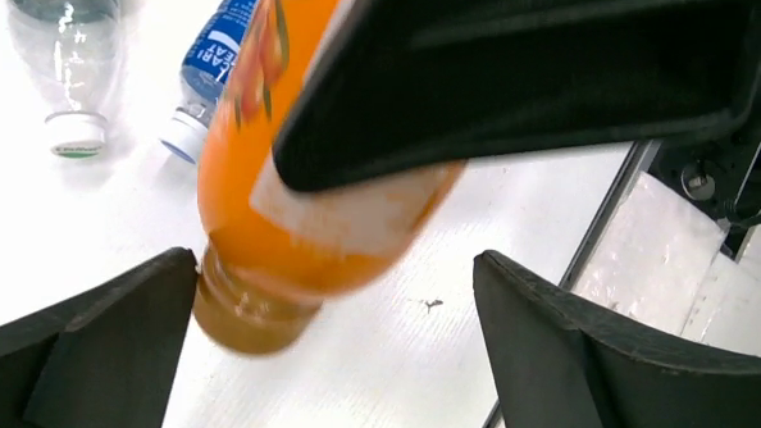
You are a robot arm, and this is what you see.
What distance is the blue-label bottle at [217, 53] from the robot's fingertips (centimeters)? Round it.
20 cm

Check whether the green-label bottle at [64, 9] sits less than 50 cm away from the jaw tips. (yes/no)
yes

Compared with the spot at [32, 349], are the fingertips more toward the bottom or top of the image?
top

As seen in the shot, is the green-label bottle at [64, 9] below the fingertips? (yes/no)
no

